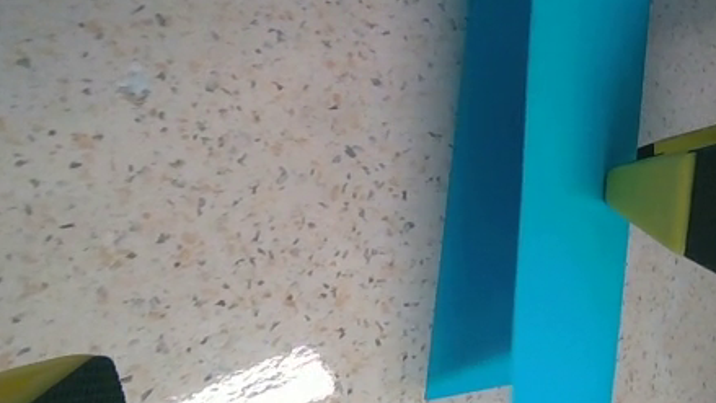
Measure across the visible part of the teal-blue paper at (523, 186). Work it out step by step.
Real span ≈ 5.8 cm
Edge pixels: (451, 179), (602, 194)
Span in pixels = √((602 − 451)² + (194 − 179)²) = 152 px
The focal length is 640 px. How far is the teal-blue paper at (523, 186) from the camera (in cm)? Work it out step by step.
Depth = focal length × real span ÷ span in pixels = 640 × 5.8 ÷ 152 = 24.4 cm
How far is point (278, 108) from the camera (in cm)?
19.5
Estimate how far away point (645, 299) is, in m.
0.361
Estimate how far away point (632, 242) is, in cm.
34.6
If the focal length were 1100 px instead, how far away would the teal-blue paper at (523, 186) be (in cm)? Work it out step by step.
Depth = focal length × real span ÷ span in pixels = 1100 × 5.8 ÷ 152 = 42.0 cm
